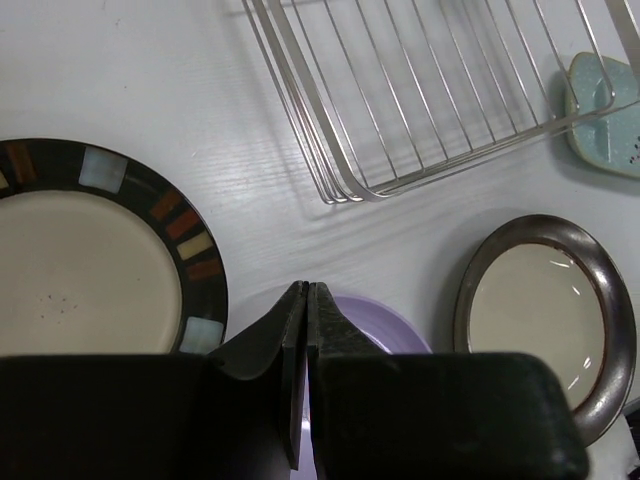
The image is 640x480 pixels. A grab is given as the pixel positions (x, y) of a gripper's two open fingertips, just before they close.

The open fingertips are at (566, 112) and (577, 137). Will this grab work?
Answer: Yes

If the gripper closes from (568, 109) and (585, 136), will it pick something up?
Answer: Yes

